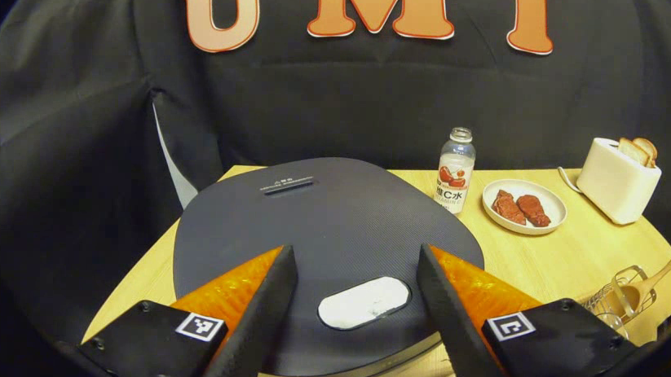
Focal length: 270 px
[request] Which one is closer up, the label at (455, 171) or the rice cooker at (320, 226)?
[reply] the rice cooker
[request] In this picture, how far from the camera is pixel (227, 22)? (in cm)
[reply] 54.5 centimetres
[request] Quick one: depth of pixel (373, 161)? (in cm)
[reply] 71.0 centimetres
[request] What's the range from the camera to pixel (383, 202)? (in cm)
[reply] 21.2 centimetres
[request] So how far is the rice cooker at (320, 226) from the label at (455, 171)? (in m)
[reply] 0.299 metres
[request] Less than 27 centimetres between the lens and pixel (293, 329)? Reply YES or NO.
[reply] YES
